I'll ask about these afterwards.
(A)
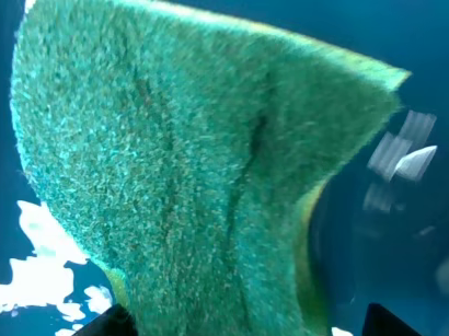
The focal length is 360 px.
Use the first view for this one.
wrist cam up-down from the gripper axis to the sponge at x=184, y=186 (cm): up 4.2
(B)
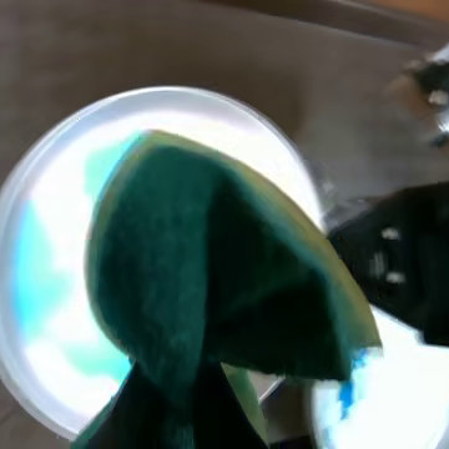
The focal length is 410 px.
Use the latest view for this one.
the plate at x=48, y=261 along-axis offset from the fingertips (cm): 10.1
